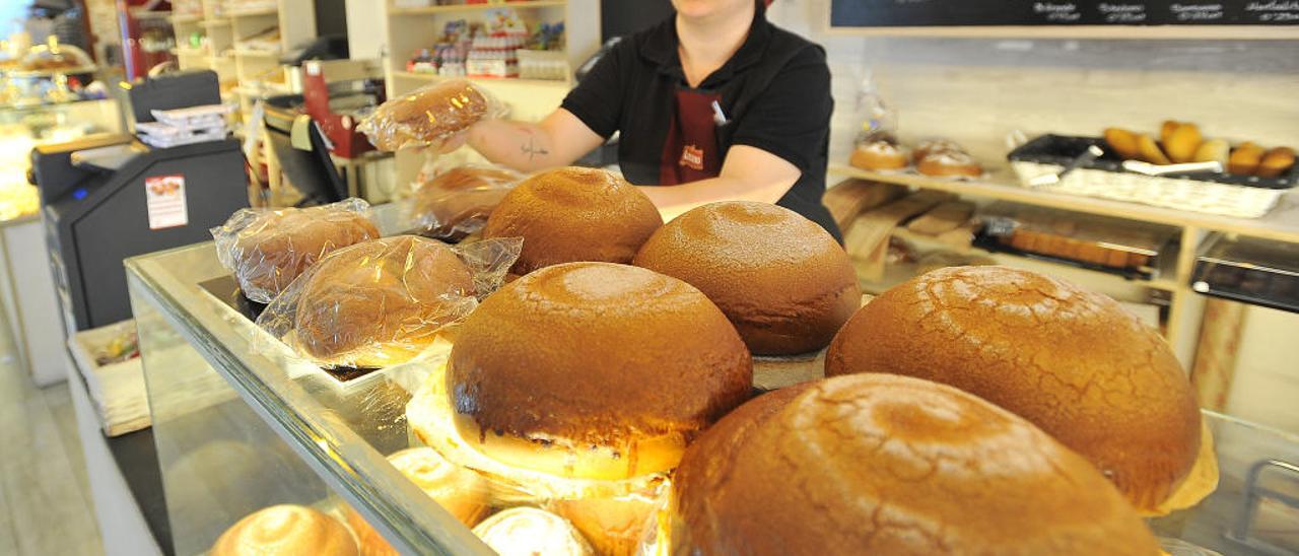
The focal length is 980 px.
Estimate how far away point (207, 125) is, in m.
2.32
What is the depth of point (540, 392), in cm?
67.3
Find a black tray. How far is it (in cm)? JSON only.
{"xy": [255, 310], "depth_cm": 104.7}
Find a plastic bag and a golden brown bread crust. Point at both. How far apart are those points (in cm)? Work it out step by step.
Plastic bag: pixel (385, 297), depth ~ 92.2 cm
Golden brown bread crust: pixel (1040, 365), depth ~ 64.8 cm
Gap across the image ~ 50.8 cm
Depth gap = 92.2 - 64.8 = 27.4 cm
Total distance = sqrt(gap across the image**2 + depth gap**2) = sqrt(50.8**2 + 27.4**2) = 57.7 cm
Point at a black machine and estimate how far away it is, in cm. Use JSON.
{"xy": [133, 199], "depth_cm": 219.8}
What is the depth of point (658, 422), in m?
0.67
